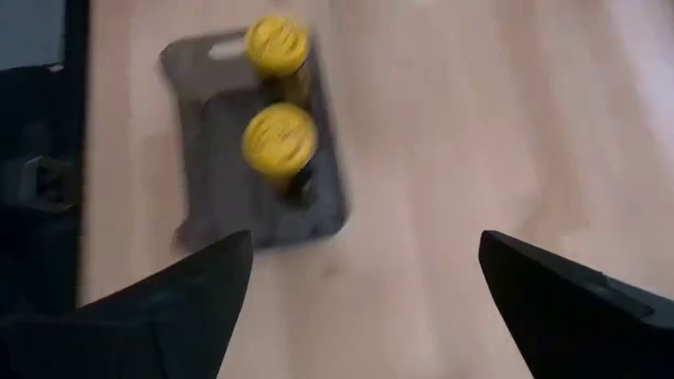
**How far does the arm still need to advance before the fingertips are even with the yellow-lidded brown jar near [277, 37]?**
190 millimeters

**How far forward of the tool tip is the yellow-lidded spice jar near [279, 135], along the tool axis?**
143 millimeters

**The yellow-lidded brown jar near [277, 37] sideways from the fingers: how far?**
left 55 millimeters

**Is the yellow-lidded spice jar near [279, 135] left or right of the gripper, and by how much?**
left 50 millimeters

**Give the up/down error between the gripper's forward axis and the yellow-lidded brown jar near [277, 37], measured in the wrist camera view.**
up 72 millimeters

